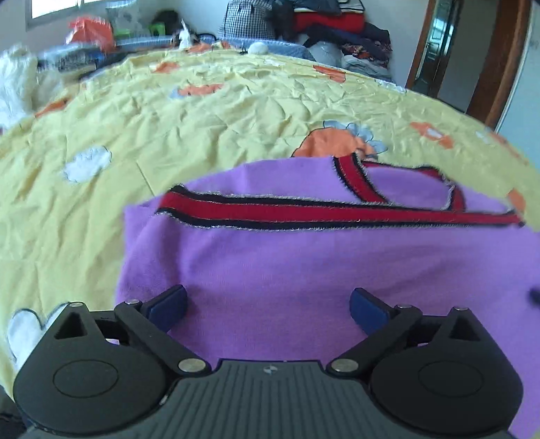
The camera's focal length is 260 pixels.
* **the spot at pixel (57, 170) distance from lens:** 22.4 centimeters.
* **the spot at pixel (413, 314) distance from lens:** 8.2 centimeters.
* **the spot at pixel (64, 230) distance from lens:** 17.2 centimeters.
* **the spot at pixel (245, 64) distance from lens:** 55.6 centimeters.
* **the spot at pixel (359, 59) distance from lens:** 162.8 centimeters.
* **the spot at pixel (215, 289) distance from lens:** 15.0 centimeters.
